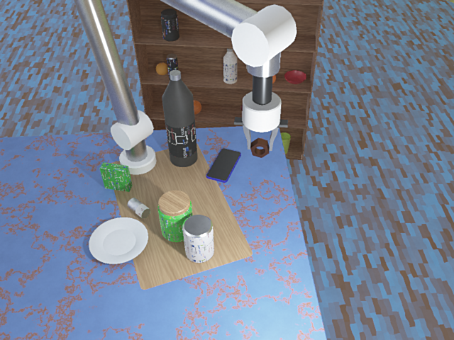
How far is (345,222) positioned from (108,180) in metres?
1.316

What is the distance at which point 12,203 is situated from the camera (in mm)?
1351

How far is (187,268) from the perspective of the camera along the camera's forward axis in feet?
3.873

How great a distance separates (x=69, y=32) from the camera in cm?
375.0

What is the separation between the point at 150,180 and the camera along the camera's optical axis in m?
1.413

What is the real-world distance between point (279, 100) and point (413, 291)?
1398mm

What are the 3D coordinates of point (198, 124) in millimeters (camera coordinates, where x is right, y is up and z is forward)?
(-163, 267, 2725)

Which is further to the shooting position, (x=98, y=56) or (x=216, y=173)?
(x=216, y=173)

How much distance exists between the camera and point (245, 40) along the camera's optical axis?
84.8cm

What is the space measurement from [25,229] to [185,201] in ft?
1.523

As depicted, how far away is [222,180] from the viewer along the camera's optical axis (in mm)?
1397

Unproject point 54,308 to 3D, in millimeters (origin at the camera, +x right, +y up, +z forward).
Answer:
(-406, -327, 1103)

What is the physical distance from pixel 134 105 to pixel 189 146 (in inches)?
8.12

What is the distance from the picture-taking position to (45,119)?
9.569ft

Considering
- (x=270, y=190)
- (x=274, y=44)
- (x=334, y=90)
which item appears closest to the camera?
(x=274, y=44)

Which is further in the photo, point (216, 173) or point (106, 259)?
point (216, 173)

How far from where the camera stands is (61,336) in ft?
3.450
